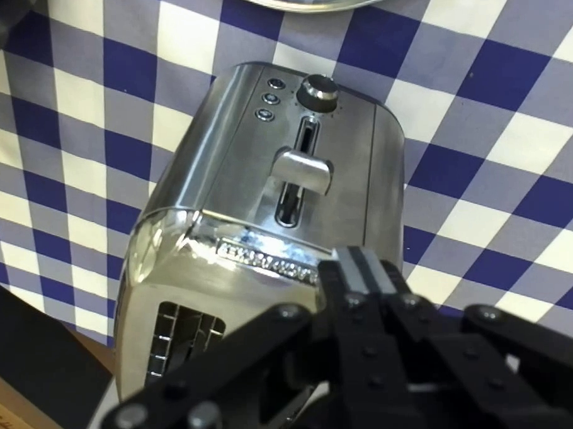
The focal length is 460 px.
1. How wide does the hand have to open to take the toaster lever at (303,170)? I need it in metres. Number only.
0.015
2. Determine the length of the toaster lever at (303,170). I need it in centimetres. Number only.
2.9
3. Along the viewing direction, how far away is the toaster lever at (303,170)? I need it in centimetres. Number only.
22.2
